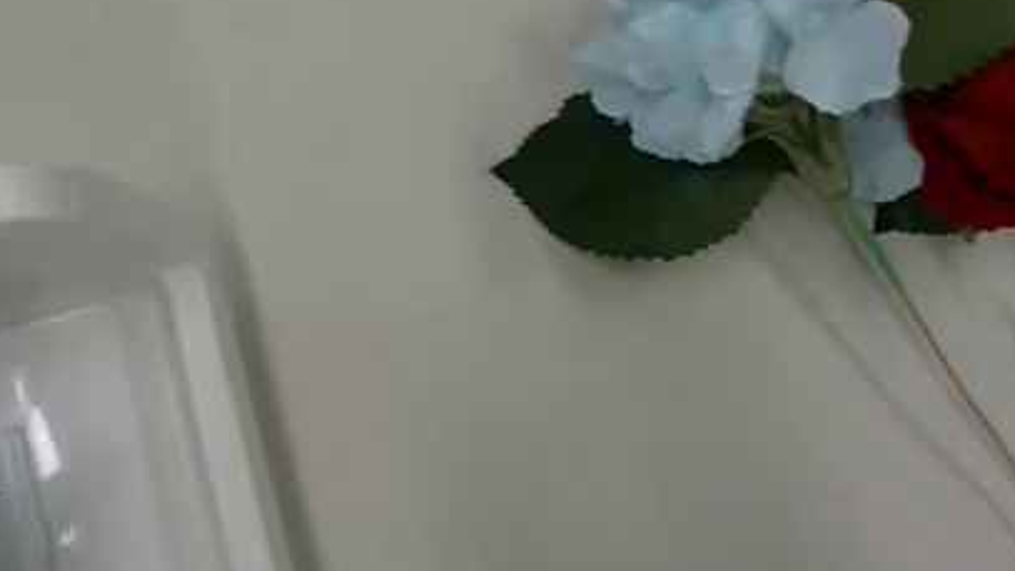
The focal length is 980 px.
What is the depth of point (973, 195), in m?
0.365
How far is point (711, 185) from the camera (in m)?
0.362
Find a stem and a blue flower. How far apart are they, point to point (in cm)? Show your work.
Stem: at (846, 208), depth: about 40.7 cm
Blue flower: at (697, 26), depth: about 31.7 cm
Offset in the image plane: about 10.2 cm
Depth offset = 40.7 - 31.7 = 9.0 cm
Total distance = sqrt(offset in the image plane^2 + depth offset^2) = sqrt(10.2^2 + 9.0^2) = 13.6 cm
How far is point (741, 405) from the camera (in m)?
0.384
